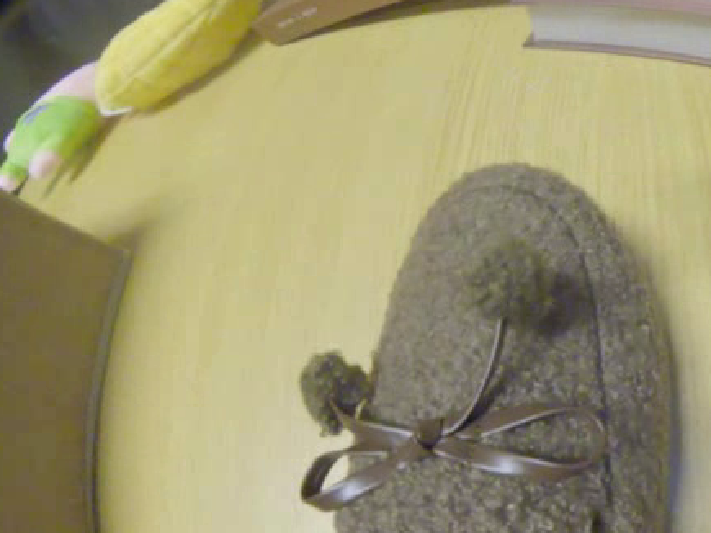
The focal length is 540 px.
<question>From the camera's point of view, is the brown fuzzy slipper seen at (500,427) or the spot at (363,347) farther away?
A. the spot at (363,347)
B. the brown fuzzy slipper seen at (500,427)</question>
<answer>A. the spot at (363,347)</answer>
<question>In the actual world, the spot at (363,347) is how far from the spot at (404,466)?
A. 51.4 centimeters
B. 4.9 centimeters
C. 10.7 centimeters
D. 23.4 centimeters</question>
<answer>C. 10.7 centimeters</answer>
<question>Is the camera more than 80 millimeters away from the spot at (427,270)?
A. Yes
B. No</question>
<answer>A. Yes</answer>
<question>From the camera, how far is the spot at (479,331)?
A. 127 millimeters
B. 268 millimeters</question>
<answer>A. 127 millimeters</answer>
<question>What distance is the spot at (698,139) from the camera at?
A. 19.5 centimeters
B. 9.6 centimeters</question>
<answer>A. 19.5 centimeters</answer>
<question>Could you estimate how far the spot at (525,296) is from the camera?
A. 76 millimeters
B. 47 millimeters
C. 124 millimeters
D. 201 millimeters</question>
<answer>C. 124 millimeters</answer>
